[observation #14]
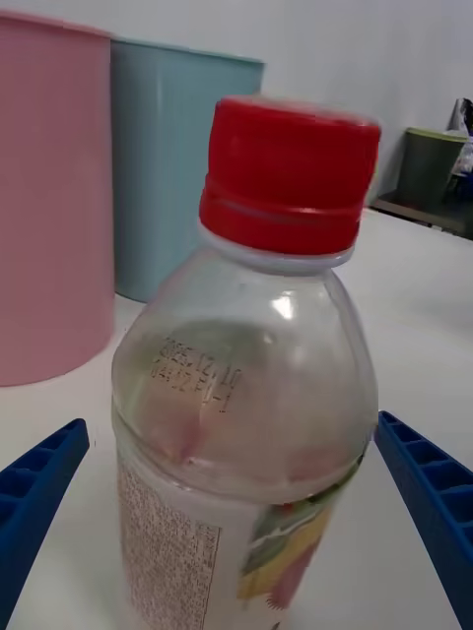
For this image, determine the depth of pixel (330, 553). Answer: 0.206 metres
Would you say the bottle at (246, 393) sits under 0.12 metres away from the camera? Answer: Yep
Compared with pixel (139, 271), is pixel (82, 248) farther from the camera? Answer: Nope
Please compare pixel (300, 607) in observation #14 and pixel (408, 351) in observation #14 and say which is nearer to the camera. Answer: Pixel (300, 607) in observation #14
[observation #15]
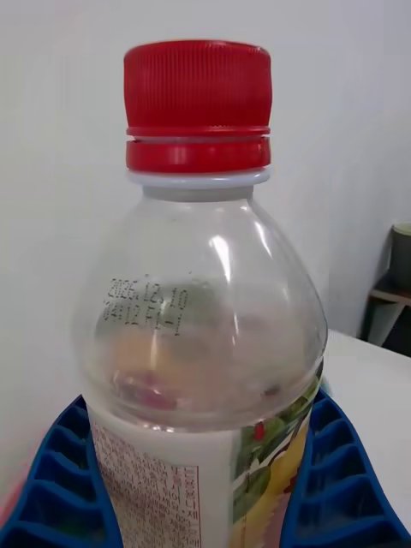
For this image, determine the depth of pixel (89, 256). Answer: 0.321 metres
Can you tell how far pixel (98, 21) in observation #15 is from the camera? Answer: 0.272 metres
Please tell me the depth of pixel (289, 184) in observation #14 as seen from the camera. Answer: 0.063 metres
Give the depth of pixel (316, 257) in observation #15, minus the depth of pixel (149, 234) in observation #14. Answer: 0.427 metres
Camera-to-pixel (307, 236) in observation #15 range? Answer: 0.715 metres
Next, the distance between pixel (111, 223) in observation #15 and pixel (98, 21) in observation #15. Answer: 0.166 metres
